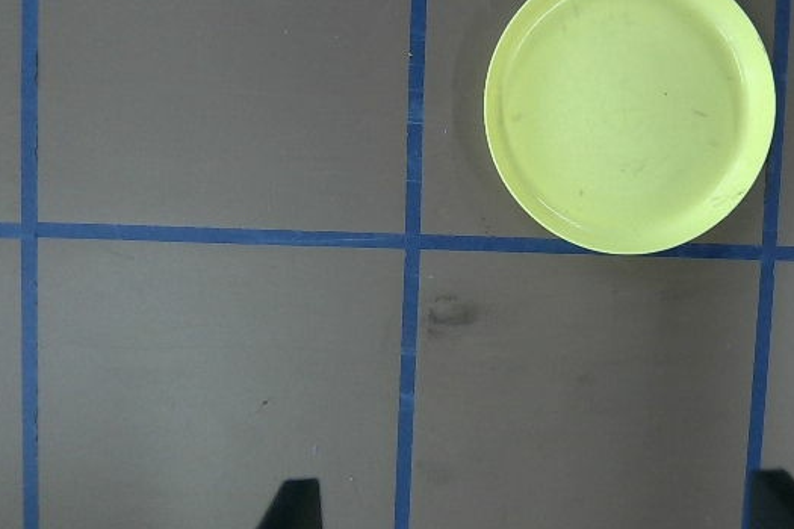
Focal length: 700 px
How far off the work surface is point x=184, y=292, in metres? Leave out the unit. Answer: 0.000
